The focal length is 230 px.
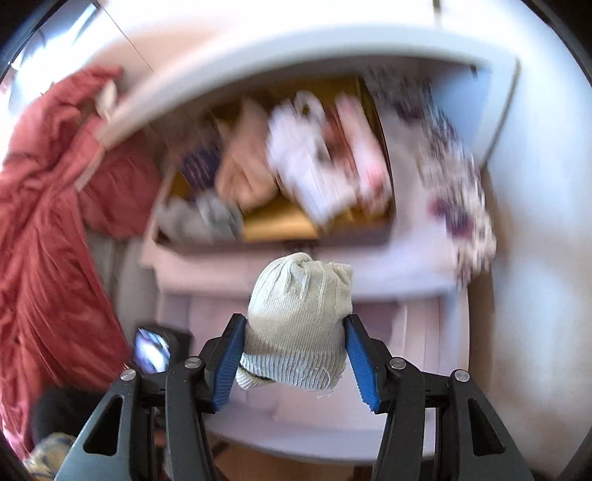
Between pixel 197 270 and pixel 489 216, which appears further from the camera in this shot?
pixel 197 270

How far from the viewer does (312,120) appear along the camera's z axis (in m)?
0.266

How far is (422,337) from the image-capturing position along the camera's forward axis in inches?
11.97

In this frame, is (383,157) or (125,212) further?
(125,212)

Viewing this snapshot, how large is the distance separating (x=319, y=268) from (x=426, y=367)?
30.1 centimetres

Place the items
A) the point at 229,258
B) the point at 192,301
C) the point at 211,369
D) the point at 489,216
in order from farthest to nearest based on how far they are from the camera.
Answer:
the point at 192,301, the point at 229,258, the point at 489,216, the point at 211,369

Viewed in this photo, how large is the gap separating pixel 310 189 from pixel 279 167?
0.050 metres

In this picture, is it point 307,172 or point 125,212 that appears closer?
point 307,172

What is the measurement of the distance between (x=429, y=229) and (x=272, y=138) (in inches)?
8.13

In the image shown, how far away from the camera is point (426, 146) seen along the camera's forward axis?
10.10 inches

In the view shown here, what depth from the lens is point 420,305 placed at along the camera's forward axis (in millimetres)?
324

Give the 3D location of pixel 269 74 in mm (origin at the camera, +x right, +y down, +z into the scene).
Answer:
(-46, -344, 356)

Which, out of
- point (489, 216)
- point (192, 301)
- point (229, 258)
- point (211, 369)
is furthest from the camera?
point (192, 301)

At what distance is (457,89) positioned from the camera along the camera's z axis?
18.9cm

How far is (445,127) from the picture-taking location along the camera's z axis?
0.243 meters

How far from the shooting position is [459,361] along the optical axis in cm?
21.8

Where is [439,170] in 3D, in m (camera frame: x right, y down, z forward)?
(0.187, -0.103, 0.241)

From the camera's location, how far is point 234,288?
29.6cm

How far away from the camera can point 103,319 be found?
31.0cm

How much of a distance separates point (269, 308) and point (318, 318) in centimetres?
2.6

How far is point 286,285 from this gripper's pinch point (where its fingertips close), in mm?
21

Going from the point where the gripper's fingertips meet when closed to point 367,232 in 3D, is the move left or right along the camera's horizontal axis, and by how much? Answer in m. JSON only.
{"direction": "right", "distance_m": 0.071}

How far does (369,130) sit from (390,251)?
0.143 m

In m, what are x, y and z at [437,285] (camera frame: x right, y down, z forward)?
(0.154, 0.037, 0.212)

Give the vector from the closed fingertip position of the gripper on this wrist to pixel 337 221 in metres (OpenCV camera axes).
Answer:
(0.042, -0.065, 0.093)

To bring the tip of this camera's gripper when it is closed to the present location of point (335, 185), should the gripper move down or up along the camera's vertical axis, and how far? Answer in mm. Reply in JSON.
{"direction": "up", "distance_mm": 100}

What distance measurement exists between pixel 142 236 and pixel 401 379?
1.638 ft
